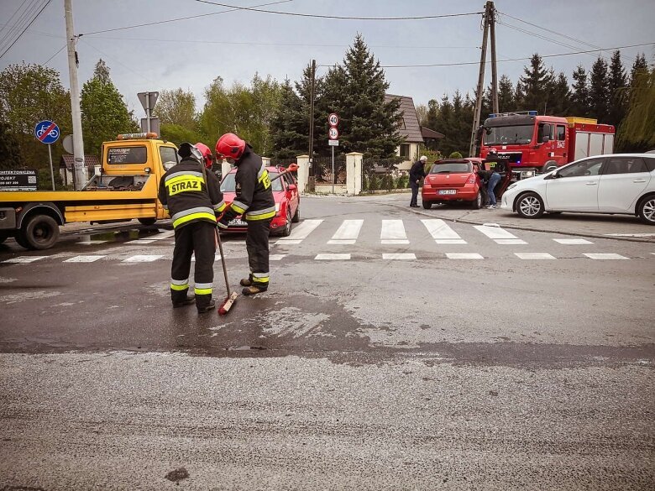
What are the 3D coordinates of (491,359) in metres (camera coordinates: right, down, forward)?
(1.27, 0.88, 4.01)

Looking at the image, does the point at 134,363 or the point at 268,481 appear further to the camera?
the point at 134,363

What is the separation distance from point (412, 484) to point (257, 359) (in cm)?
191

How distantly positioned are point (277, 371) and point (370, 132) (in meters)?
29.2

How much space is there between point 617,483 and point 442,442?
0.82m

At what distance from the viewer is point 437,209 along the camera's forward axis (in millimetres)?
17550

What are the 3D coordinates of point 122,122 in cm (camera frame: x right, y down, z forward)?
(-2045, -1230, 5167)

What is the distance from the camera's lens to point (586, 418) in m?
3.05

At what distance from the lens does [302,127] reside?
33935 mm

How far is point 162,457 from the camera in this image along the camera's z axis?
267 cm

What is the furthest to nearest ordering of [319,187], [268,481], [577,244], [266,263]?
1. [319,187]
2. [577,244]
3. [266,263]
4. [268,481]

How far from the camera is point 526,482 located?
2446 millimetres

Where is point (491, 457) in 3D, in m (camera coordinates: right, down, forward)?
(0.84, 1.08, 2.65)

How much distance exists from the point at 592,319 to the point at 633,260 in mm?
3933

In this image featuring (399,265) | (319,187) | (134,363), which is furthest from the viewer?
(319,187)

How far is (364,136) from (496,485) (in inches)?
1209

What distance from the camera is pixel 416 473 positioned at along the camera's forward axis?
252 centimetres

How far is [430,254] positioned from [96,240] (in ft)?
24.3

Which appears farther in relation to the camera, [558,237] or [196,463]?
[558,237]

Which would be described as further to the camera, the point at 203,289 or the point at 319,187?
the point at 319,187

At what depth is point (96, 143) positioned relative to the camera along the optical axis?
162 feet

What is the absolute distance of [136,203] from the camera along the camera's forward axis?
37.8ft

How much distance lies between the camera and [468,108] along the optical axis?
64.2m
